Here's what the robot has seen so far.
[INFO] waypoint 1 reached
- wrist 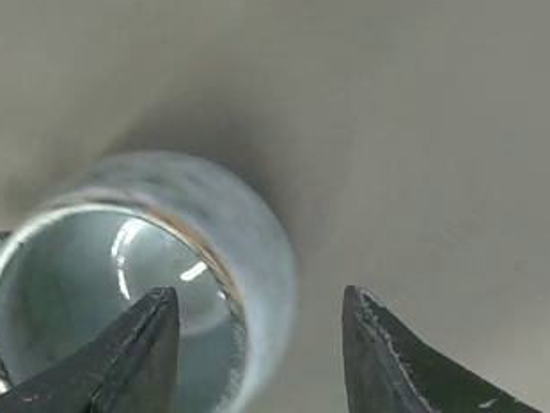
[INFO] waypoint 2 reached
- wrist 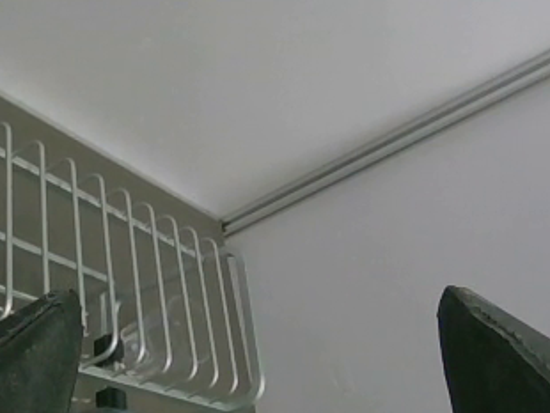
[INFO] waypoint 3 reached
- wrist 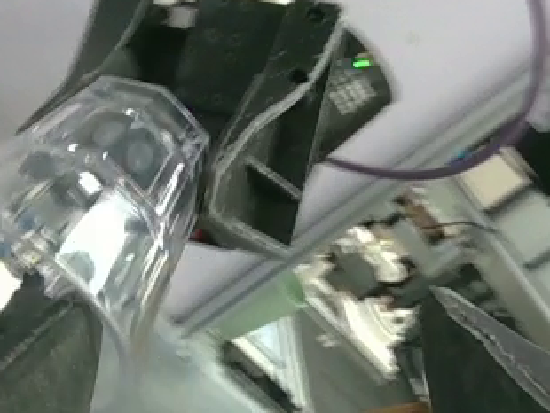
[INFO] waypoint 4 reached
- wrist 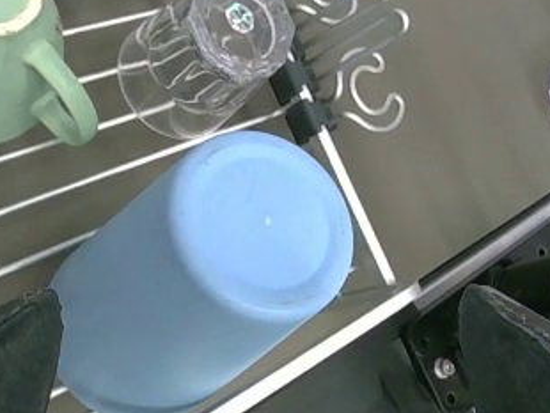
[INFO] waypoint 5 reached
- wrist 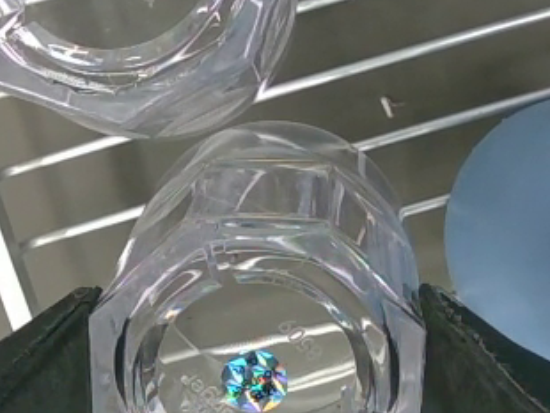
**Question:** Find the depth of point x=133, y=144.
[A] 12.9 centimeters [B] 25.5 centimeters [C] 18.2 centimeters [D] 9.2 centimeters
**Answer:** [B]

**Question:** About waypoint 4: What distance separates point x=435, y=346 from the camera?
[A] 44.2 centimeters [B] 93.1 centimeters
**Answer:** [A]

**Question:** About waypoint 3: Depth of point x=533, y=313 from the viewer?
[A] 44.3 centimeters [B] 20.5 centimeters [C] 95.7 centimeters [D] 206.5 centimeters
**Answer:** [C]

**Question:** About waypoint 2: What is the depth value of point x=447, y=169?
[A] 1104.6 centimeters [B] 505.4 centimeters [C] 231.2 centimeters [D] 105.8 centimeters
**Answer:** [D]

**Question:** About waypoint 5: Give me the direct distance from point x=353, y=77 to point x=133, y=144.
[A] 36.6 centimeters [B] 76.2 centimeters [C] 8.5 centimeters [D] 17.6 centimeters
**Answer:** [C]

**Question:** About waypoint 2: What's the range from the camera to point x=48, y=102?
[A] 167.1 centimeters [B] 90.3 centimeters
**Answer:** [B]

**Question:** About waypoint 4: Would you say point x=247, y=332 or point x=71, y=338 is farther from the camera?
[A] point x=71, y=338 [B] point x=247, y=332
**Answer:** [A]

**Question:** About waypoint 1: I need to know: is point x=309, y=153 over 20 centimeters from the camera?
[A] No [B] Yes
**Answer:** [B]

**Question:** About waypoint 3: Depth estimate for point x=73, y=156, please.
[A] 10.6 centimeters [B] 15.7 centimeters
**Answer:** [B]

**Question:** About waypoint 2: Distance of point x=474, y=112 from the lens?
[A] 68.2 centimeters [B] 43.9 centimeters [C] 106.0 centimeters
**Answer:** [C]

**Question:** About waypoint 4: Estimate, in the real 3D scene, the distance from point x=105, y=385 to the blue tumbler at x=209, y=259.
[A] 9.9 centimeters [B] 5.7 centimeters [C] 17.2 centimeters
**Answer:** [A]

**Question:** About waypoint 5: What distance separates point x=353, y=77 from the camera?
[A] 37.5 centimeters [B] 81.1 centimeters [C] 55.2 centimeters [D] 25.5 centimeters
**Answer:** [D]

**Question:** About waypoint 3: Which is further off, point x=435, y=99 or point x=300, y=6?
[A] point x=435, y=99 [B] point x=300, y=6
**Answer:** [A]

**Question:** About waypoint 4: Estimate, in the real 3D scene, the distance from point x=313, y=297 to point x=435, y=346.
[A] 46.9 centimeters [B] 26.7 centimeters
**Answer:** [B]

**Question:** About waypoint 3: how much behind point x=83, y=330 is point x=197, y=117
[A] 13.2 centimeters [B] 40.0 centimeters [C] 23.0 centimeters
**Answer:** [A]

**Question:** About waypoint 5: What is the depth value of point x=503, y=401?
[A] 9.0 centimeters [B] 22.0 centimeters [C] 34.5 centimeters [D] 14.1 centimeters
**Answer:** [A]

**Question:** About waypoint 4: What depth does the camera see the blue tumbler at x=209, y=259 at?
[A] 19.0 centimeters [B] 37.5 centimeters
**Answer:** [A]

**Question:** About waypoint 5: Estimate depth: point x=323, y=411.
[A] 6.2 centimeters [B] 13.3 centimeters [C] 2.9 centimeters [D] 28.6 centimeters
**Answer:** [B]

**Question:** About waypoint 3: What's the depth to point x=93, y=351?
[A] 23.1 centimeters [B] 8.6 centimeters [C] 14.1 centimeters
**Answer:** [C]

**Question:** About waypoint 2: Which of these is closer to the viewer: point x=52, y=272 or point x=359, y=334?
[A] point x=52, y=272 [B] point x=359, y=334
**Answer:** [A]

